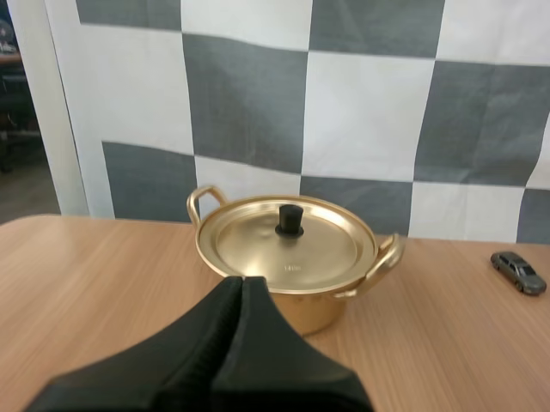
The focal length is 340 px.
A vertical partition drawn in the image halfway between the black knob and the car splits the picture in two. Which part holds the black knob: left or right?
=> left
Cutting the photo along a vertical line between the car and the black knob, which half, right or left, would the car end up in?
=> right
